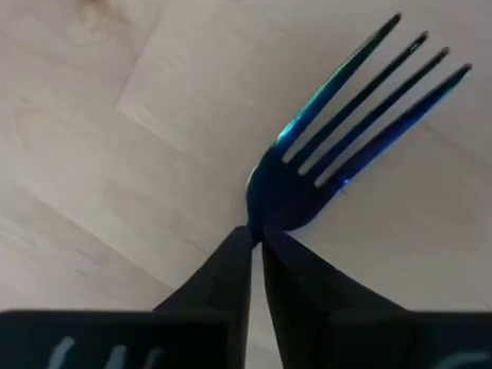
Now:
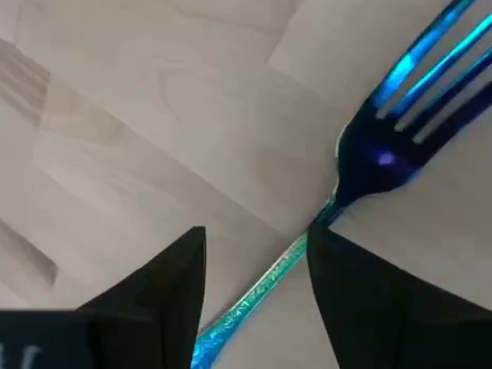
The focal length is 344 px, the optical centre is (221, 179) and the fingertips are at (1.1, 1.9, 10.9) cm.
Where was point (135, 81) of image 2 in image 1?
out of view
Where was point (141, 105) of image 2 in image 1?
out of view
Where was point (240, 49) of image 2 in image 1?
[89, 94]
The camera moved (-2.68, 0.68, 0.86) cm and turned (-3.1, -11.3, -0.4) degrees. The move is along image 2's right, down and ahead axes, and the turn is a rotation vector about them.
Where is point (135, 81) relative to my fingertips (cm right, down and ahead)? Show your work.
Same point in image 1: out of view, so can't triangulate
Depth by eye ≈ 12.9 cm
Right of the camera = (x − centre x) × depth ÷ focal length = (135 − 221) × 12.9 ÷ 344 = -3.2 cm
Down from the camera = (y − centre y) × depth ÷ focal length = (81 − 179) × 12.9 ÷ 344 = -3.7 cm
Offset = (right, down, depth) − fingertips = (-3.2, -3.7, 12.9) − (1.1, 1.9, 10.9) = (-4.3, -5.6, 2.0) cm
Between the fingers? no
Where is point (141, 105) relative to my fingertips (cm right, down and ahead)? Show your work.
Same point in image 1: out of view, so can't triangulate
Depth by eye ≈ 13.1 cm
Right of the camera = (x − centre x) × depth ÷ focal length = (141 − 221) × 13.1 ÷ 344 = -3.0 cm
Down from the camera = (y − centre y) × depth ÷ focal length = (105 − 179) × 13.1 ÷ 344 = -2.8 cm
Offset = (right, down, depth) − fingertips = (-3.0, -2.8, 13.1) − (1.1, 1.9, 10.9) = (-4.1, -4.7, 2.2) cm
Between the fingers? no
